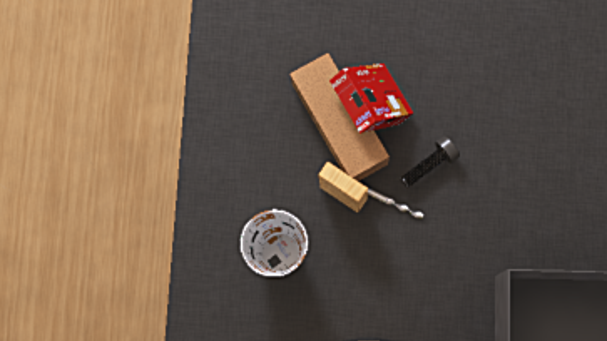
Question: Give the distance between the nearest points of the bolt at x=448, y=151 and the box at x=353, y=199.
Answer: about 1.8 inches

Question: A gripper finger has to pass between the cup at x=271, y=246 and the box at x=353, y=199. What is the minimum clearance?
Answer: about 2.2 inches

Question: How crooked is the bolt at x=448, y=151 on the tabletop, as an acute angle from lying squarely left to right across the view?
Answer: about 37 degrees

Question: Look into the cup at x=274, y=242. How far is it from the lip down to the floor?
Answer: about 3.7 inches

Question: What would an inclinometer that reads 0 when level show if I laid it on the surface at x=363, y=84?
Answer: about 49 degrees

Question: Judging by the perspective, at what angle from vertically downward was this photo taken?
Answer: about 12 degrees

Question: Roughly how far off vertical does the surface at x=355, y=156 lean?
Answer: about 90 degrees

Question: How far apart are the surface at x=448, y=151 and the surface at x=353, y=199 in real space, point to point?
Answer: about 5.2 inches

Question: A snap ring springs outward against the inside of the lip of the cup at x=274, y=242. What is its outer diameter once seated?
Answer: about 2.6 inches

